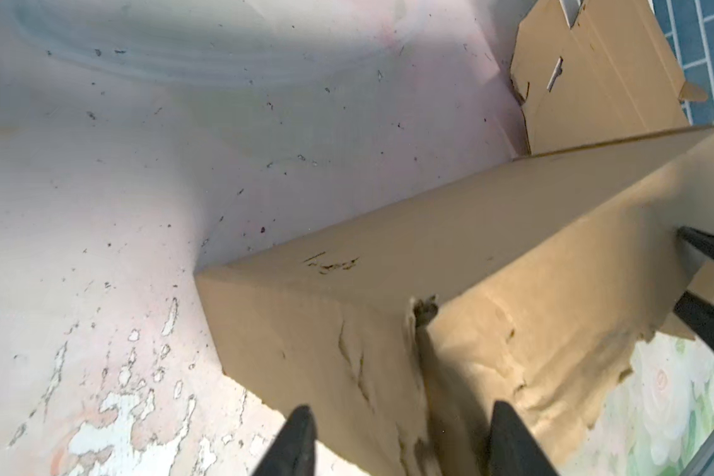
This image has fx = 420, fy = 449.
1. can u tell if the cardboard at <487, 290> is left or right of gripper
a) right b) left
a
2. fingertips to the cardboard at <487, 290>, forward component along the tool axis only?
0.021 meters
